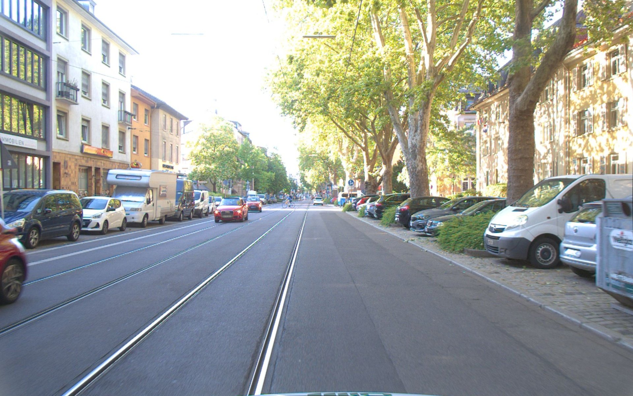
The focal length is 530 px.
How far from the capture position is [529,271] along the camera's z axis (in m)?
10.8

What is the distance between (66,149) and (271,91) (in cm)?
1730

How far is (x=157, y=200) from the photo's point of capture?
29.0 m

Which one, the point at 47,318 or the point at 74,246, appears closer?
the point at 47,318

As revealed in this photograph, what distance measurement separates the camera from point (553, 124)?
38.3 meters

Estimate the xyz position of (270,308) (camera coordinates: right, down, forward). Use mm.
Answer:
(-696, 1487, 7295)

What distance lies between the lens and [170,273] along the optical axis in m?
10.6

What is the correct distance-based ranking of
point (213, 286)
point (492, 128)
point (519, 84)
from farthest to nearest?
point (492, 128) → point (519, 84) → point (213, 286)

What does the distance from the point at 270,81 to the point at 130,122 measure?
13.1 m

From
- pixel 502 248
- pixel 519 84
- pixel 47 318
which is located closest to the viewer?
pixel 47 318

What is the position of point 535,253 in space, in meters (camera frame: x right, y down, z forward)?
(4.54, 1.19, 11.30)

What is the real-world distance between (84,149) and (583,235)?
34.4 m

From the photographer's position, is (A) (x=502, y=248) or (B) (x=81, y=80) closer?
(A) (x=502, y=248)

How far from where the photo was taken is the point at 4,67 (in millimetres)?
27438

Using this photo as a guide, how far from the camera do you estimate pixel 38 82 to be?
102ft

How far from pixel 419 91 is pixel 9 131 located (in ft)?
70.9

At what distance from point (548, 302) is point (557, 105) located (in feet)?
109

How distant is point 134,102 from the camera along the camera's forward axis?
155ft

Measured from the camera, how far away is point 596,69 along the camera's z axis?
33020mm

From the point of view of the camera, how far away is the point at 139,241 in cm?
1852

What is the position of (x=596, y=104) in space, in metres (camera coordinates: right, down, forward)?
(17.08, -5.35, 33.03)

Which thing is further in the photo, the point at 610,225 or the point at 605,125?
the point at 605,125

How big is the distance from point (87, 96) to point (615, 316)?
38134mm
